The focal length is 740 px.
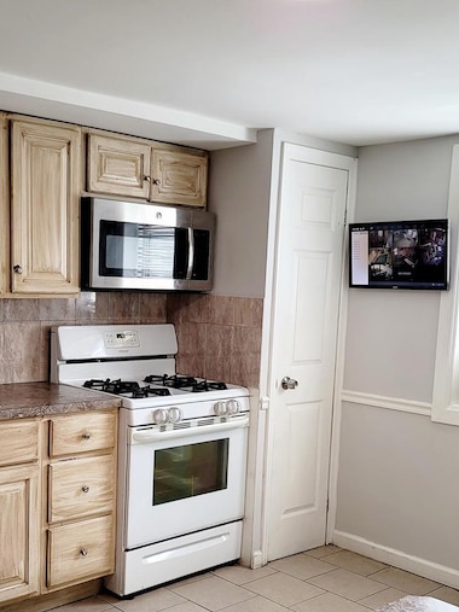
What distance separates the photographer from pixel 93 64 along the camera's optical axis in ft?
9.09

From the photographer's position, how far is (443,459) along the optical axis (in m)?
3.81

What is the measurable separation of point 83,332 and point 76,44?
1681 mm

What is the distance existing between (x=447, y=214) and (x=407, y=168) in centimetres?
36

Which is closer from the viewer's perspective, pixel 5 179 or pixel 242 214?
pixel 5 179

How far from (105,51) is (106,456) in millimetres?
1722

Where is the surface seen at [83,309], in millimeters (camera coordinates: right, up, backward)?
(-785, -21, -3963)

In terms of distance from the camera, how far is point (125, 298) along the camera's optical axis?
4.16m

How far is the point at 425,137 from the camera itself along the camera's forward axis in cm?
392

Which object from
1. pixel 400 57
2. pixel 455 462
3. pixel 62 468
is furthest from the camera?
pixel 455 462

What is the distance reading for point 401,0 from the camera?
2.13 metres

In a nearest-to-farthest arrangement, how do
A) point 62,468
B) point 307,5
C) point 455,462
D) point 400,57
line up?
1. point 307,5
2. point 400,57
3. point 62,468
4. point 455,462

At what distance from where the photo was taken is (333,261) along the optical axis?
420 centimetres

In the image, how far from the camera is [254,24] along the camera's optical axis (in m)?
2.33

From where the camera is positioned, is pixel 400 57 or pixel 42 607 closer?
pixel 400 57

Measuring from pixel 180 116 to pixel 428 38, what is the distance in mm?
1384

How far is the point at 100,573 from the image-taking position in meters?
3.32

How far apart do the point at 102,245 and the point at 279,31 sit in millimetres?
1509

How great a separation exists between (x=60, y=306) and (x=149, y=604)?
1.57 m

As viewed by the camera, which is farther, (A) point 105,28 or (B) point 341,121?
(B) point 341,121

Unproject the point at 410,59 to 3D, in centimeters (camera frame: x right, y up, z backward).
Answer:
(61, 83, -265)

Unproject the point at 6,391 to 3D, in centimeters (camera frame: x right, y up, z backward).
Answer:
(-104, -40, -337)

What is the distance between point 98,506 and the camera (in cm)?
330
